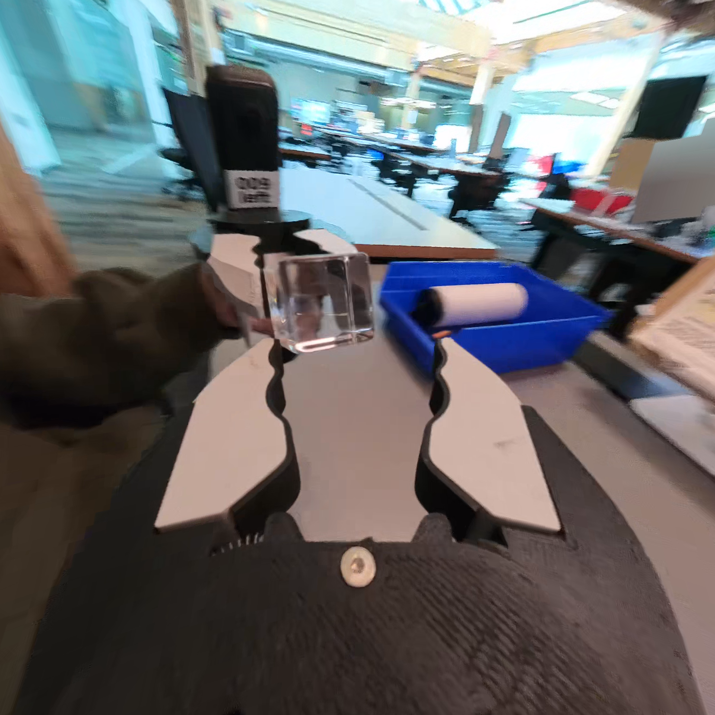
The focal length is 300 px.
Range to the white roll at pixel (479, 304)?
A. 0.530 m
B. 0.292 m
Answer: A
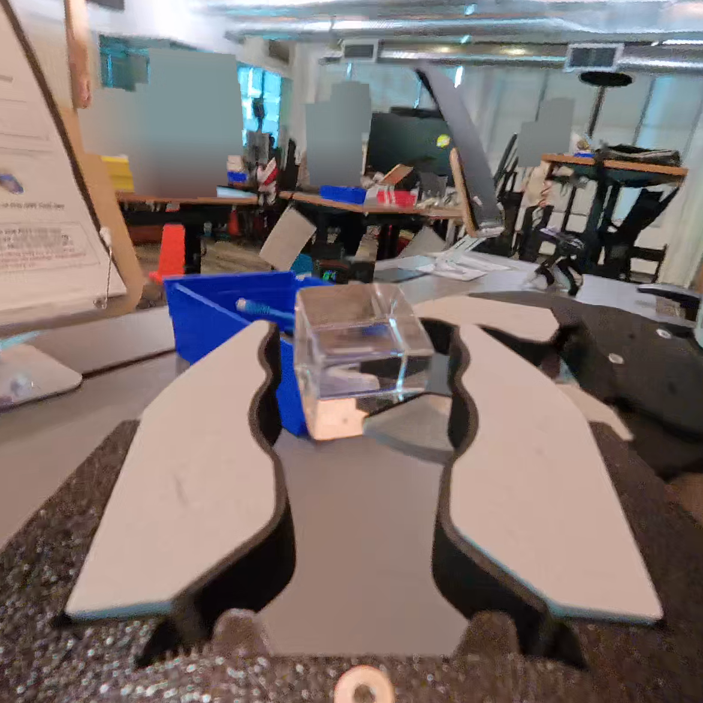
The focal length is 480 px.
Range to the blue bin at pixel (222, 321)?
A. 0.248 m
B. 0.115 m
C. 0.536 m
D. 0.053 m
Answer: C
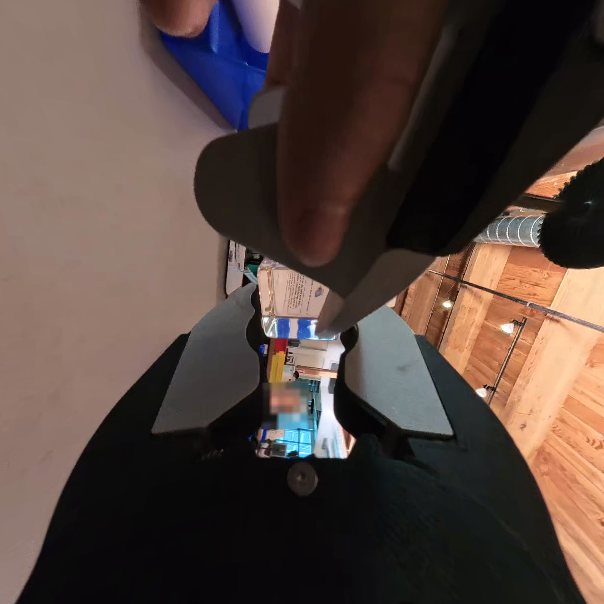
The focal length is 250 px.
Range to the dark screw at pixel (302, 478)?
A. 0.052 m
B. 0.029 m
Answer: A
